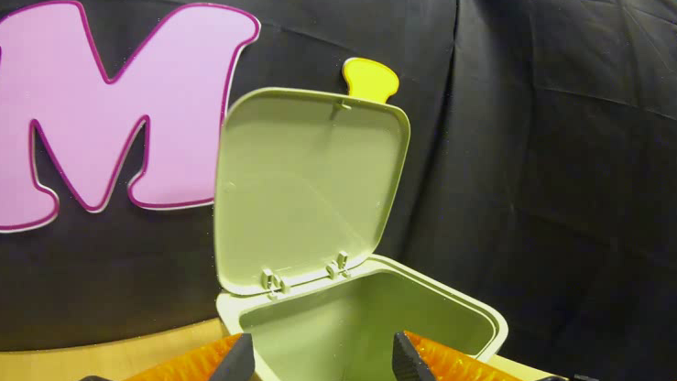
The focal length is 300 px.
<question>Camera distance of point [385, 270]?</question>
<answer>330 millimeters</answer>
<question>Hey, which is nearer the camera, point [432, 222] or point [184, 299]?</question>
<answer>point [184, 299]</answer>
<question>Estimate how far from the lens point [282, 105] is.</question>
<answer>196 millimeters</answer>
